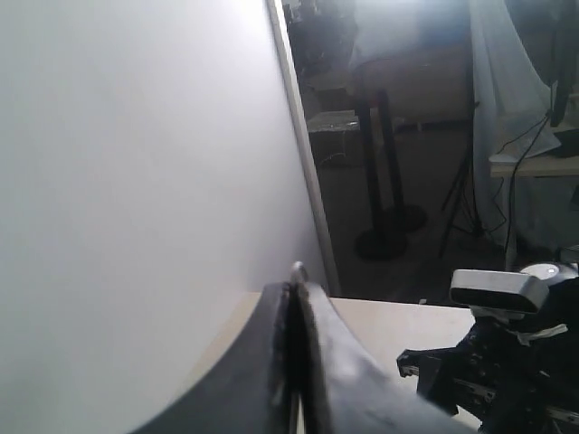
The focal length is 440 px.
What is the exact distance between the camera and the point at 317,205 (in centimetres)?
173.1

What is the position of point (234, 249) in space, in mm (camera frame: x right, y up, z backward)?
(-144, -142, -1201)

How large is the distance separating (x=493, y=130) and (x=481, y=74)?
28.2cm

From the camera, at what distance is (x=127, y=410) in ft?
2.773

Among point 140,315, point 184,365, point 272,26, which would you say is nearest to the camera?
point 140,315

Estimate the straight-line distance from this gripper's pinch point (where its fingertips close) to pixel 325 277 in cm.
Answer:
175.3

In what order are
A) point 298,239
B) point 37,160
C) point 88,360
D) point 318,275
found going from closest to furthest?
point 37,160, point 88,360, point 298,239, point 318,275

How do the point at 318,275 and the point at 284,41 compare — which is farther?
the point at 318,275

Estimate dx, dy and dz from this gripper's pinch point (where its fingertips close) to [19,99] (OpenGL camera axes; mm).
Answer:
(-402, 176, -551)

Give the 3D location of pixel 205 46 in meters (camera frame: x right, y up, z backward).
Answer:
(-0.204, 0.372, -1.108)

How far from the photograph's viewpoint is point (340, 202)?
3.436m

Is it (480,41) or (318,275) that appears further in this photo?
(480,41)

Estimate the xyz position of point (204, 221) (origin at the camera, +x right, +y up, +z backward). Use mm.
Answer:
(-202, -60, -1080)

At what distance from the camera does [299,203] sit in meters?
1.615

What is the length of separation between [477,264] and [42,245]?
2147 millimetres

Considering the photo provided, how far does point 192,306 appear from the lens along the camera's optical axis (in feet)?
3.376

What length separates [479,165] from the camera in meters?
2.401

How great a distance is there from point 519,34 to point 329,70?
4.530 feet

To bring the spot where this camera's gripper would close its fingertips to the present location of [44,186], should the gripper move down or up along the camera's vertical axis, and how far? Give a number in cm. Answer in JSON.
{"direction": "up", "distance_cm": 4.7}

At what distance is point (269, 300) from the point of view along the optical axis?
0.104 meters

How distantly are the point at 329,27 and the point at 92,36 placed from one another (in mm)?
2425

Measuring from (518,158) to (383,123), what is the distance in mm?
1161

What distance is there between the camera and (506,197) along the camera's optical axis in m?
1.788

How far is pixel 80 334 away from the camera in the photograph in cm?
75.5

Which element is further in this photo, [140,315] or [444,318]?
[444,318]

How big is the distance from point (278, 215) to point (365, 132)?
4.619ft

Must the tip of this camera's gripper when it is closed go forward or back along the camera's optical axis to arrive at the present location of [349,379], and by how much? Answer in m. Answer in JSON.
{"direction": "back", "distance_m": 0.047}
